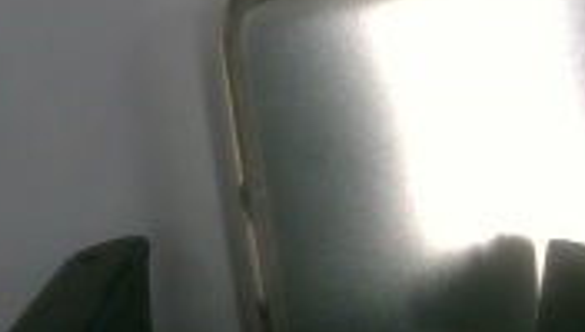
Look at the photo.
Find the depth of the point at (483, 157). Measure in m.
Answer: The point at (483, 157) sits about 0.112 m away.
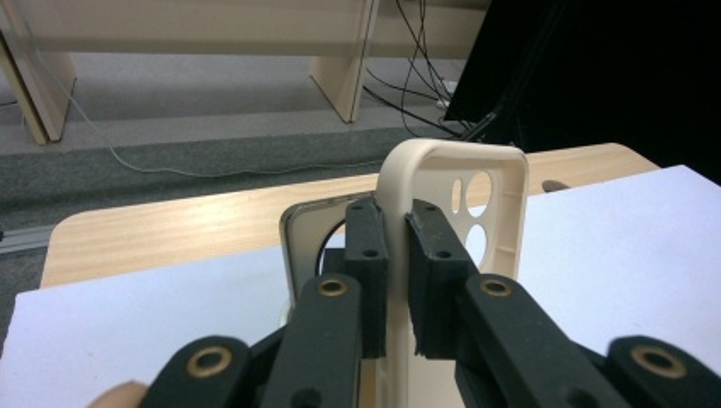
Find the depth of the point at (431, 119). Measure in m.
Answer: The point at (431, 119) sits about 1.948 m away.
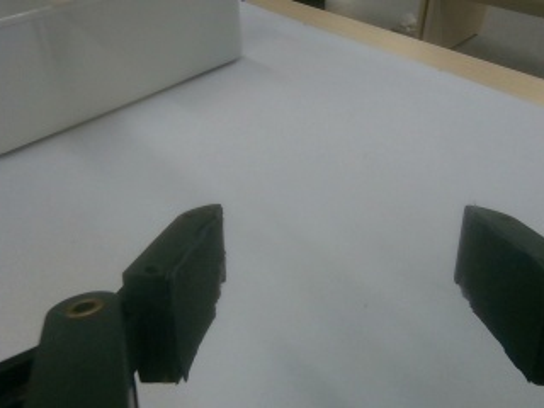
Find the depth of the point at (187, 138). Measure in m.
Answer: The point at (187, 138) sits about 0.316 m away.
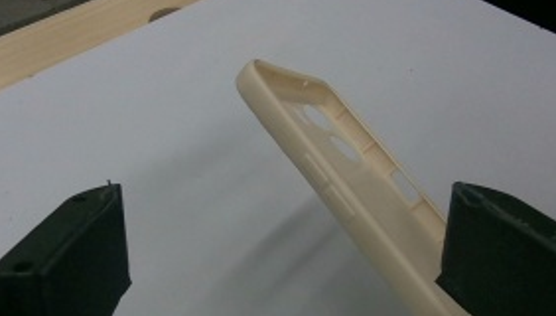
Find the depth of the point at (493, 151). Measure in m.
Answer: The point at (493, 151) sits about 0.326 m away.
